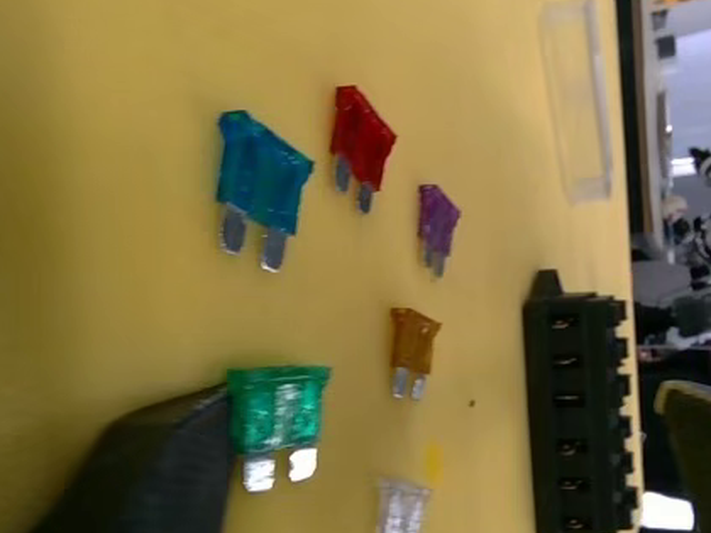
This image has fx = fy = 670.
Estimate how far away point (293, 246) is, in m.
0.12
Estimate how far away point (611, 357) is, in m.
0.24
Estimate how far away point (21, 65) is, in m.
0.07
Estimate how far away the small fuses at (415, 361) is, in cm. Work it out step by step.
True size ≈ 2.1 cm
Edge pixels: (415, 310), (415, 400)
Size in the image = 400 − 310 = 90 px
Distance = focal length × true size ÷ size in the image = 670 × 2.1 ÷ 90 = 15.6 cm
